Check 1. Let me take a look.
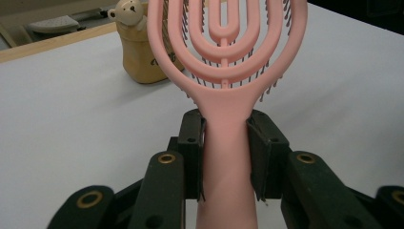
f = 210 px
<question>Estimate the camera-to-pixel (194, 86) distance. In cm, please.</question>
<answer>8.7</answer>
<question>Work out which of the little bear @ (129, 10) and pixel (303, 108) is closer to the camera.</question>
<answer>little bear @ (129, 10)</answer>
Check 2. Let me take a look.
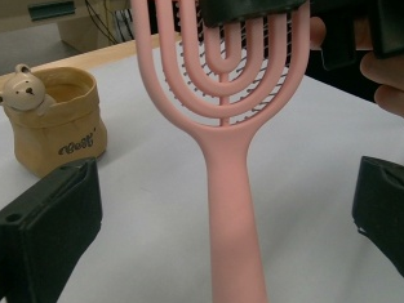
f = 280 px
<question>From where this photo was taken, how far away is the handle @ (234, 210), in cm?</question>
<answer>12.3</answer>
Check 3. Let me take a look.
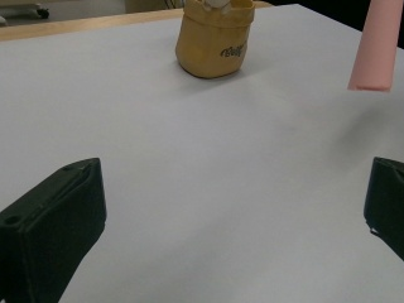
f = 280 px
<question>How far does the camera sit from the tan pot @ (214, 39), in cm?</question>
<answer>28.9</answer>
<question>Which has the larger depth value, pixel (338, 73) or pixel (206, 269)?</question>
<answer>pixel (338, 73)</answer>
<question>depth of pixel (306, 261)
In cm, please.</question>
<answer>17.1</answer>
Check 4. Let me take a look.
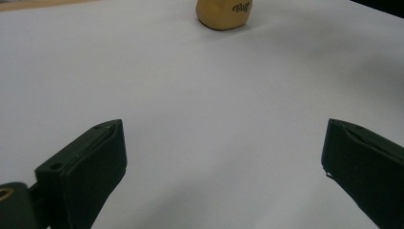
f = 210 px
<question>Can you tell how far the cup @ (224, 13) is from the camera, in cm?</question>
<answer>28.9</answer>
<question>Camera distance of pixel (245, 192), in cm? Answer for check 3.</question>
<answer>20.6</answer>
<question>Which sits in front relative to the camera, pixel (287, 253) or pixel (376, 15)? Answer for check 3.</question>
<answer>pixel (287, 253)</answer>
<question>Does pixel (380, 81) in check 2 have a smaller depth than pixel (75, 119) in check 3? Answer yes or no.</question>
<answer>yes</answer>
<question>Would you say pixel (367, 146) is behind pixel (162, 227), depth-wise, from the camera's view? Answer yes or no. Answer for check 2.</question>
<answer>yes</answer>
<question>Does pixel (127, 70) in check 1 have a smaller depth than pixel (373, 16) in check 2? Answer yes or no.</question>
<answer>no</answer>
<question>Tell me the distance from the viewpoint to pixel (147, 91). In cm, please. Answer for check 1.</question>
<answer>26.4</answer>
